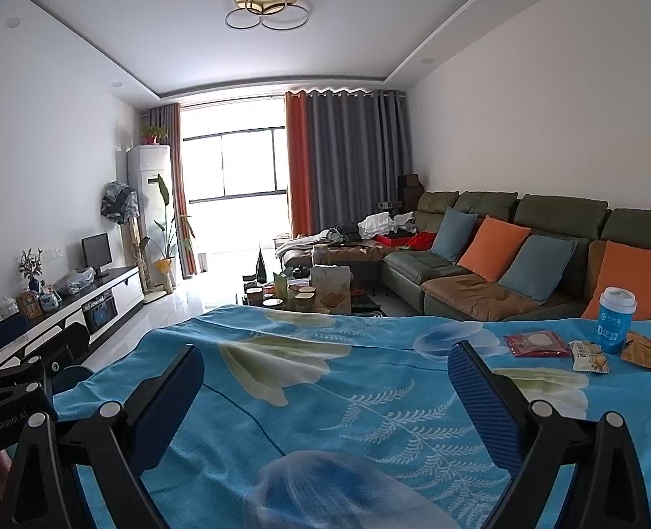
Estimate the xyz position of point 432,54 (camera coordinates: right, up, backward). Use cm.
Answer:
(85.5, 167.2, -187.2)

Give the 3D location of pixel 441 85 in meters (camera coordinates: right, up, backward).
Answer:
(1.000, 1.544, -2.149)

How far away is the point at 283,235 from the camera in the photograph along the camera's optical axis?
3504mm

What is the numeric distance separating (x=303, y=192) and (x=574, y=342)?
2.925m

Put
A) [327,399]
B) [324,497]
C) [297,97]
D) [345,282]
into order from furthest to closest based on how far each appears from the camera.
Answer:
[297,97], [345,282], [327,399], [324,497]

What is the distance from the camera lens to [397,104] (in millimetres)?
2858

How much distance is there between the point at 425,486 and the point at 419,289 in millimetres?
1461

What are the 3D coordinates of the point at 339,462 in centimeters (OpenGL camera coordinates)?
(0.9, -12.3, -15.8)

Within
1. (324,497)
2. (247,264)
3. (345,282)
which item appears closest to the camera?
(324,497)

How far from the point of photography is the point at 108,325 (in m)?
1.595

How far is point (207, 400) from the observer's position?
226mm

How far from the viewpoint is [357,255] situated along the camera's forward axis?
2066 mm

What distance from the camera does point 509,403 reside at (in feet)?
0.217

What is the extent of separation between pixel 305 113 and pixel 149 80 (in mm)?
1606

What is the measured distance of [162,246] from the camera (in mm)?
2574

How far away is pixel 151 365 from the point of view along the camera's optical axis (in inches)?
10.70

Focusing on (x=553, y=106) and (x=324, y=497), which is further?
(x=553, y=106)

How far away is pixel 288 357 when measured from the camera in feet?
0.965

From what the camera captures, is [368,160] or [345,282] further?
[368,160]

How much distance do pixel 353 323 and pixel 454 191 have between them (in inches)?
88.65

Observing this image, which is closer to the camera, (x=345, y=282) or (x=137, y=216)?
(x=345, y=282)

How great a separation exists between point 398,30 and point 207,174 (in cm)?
255.6

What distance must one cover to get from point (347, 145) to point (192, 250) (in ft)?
6.327
